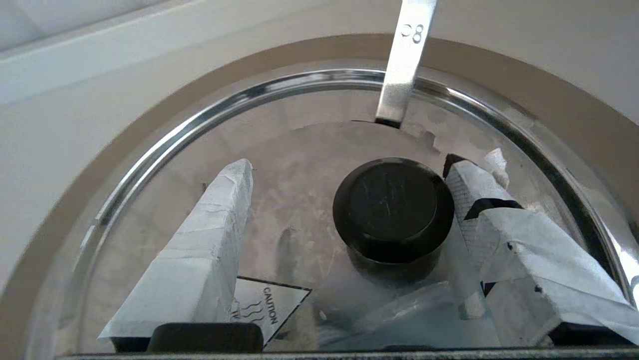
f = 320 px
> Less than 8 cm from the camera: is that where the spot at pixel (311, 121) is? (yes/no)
No
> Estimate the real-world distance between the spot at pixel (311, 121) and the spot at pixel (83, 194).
13.6 cm
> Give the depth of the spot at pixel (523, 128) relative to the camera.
15.0 cm
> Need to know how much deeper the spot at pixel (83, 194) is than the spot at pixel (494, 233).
9.3 cm
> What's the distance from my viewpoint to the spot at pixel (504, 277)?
8.1 cm
